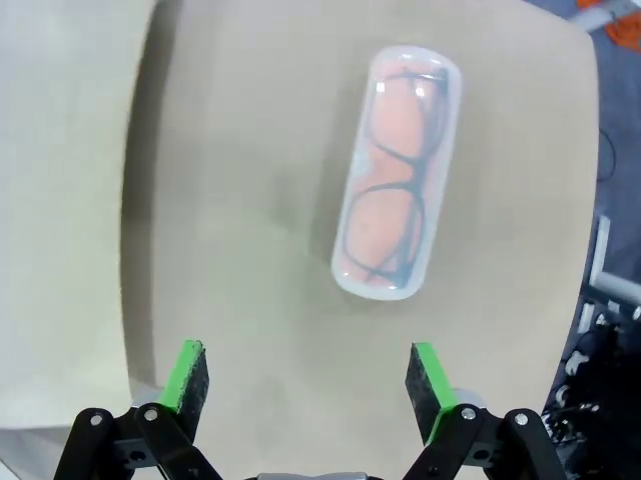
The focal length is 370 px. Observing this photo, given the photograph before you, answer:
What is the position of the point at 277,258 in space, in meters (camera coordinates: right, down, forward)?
(-0.026, 0.005, 0.256)

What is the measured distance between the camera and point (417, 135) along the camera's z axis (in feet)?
0.743

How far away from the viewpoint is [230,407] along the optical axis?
0.934 ft

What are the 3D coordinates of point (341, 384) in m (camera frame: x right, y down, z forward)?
(0.020, 0.100, 0.263)

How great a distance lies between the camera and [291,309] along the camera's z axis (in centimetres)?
26.0

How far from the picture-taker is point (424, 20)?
0.696 feet

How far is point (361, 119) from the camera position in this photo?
0.759 feet

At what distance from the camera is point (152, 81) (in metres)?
0.253

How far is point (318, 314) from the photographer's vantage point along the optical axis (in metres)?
0.257

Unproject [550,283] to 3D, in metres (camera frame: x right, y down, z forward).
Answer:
(0.168, 0.023, 0.224)

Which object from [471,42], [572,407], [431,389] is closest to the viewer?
[431,389]

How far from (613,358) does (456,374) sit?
1.374m

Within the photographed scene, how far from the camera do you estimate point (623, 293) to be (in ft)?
3.258

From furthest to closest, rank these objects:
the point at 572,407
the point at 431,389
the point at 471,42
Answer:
the point at 572,407 > the point at 471,42 > the point at 431,389

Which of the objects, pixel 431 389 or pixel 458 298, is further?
pixel 458 298

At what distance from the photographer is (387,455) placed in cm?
26.7

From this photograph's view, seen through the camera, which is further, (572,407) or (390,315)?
(572,407)

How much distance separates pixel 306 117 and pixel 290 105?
0.014m

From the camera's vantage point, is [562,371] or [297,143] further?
[562,371]

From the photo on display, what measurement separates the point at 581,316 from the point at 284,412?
139.8 cm

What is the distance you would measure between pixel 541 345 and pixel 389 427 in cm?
13.4

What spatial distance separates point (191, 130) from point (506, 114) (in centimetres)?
22.6

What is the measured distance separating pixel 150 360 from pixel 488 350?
0.278 m
